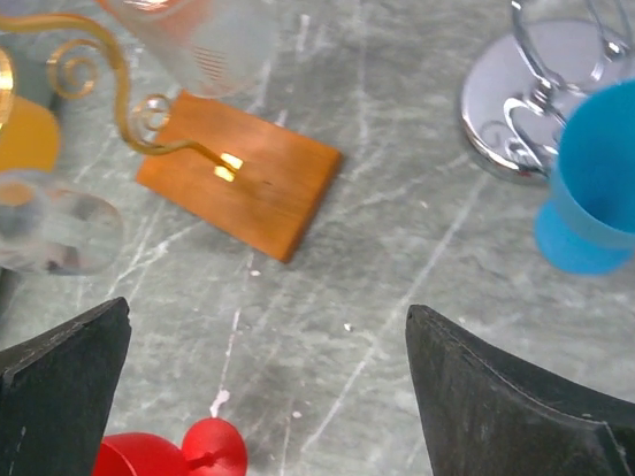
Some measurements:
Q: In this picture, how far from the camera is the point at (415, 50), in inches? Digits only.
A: 19.7
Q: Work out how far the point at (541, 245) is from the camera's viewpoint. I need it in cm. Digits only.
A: 42.3
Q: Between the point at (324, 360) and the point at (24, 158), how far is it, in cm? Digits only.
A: 30.3
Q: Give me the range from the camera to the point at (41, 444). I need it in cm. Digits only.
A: 9.3
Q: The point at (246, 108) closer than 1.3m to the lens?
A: Yes
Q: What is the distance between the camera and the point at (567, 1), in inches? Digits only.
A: 18.1
